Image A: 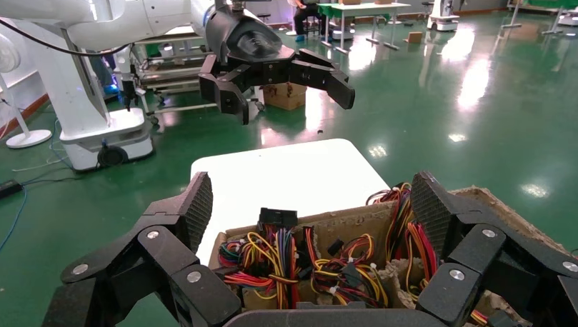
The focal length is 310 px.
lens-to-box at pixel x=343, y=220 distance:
1.4 feet
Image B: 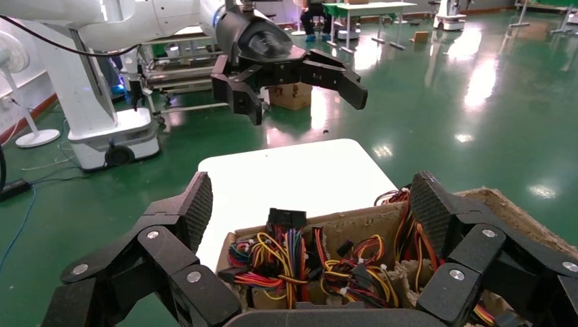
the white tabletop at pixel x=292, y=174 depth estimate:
3.2 feet
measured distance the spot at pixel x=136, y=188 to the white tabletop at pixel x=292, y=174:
4.8 feet
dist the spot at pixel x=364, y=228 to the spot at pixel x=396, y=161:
5.9 feet
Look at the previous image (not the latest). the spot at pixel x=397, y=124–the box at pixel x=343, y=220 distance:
7.6 feet
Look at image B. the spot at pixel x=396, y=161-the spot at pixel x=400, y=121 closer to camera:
The spot at pixel x=396, y=161
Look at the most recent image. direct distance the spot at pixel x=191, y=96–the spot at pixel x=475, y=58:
11.5 feet
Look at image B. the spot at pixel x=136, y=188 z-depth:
6.6 feet
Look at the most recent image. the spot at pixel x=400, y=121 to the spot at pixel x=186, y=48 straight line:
7.7 feet
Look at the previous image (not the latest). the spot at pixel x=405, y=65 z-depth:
12.5 feet
